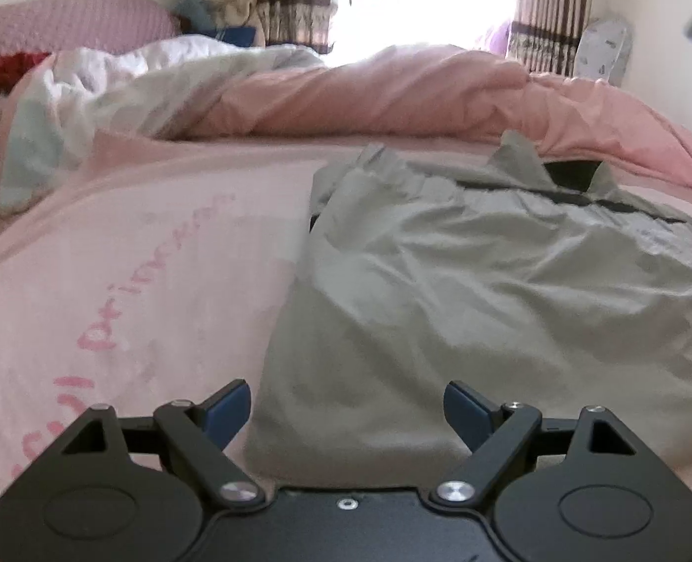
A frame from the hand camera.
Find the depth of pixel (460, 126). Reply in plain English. Maybe 57.5 centimeters.
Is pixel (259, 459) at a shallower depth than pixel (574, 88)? yes
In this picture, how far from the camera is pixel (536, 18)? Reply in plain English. Depth: 170.2 centimeters.
